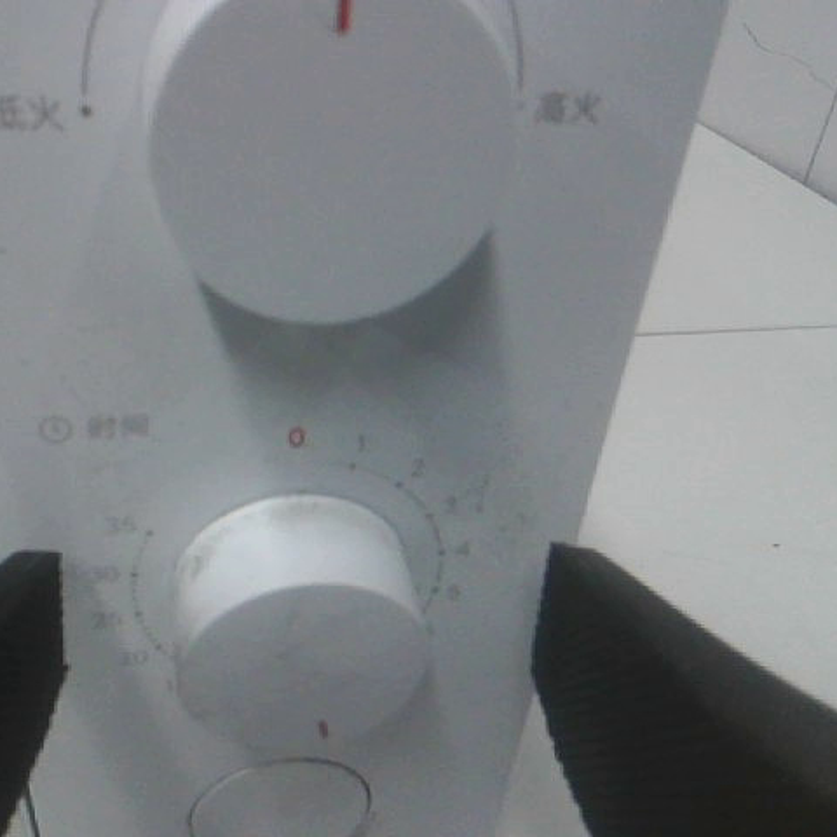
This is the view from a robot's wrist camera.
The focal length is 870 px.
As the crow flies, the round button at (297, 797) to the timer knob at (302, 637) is 6.3 centimeters.
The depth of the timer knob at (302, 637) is 12.4 centimeters.
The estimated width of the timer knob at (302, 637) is 3.6 centimeters.
